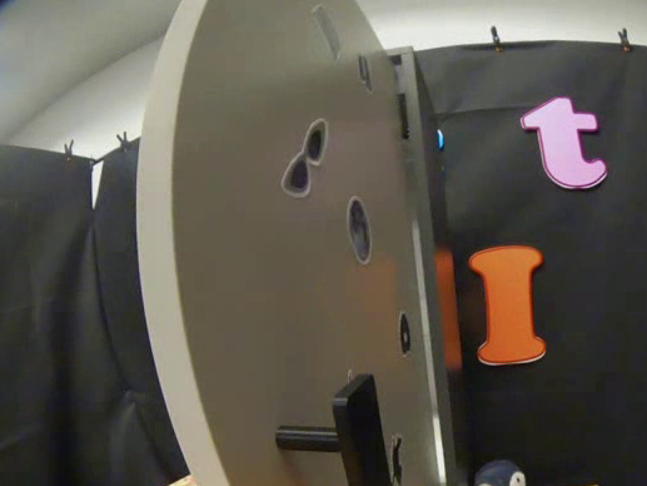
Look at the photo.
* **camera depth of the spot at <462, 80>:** 95.0 cm
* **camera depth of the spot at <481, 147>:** 90.2 cm
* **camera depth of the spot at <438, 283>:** 42.4 cm
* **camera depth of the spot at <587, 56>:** 82.7 cm
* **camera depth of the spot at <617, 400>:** 67.5 cm
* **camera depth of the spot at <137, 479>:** 106.2 cm
